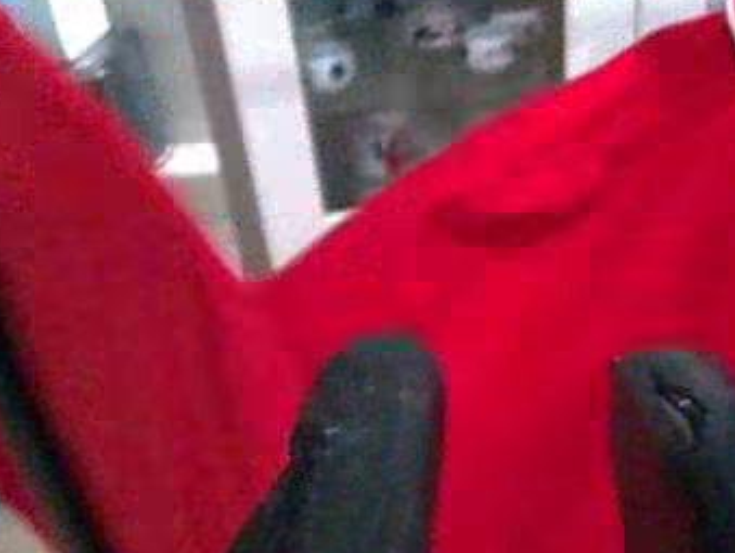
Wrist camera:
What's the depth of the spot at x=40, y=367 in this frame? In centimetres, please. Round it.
Estimated at 47cm.
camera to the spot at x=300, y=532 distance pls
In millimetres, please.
About 65mm from the camera.
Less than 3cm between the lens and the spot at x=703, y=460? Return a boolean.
false
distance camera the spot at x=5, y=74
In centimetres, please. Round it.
Depth: 36cm.
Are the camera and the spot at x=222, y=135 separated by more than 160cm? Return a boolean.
false
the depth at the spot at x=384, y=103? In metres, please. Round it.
0.93m from the camera.
